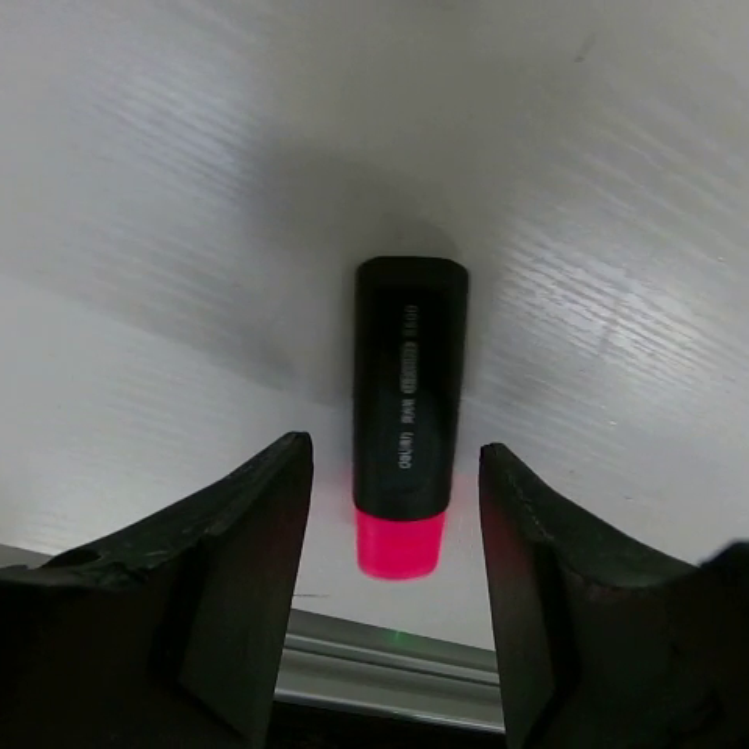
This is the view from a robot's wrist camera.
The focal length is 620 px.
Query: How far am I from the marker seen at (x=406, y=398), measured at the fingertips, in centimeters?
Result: I estimate 1.6 cm.
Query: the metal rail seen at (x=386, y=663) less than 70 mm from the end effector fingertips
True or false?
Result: false
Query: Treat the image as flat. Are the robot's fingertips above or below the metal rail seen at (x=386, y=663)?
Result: The robot's fingertips appear above the metal rail seen at (x=386, y=663) in the image.
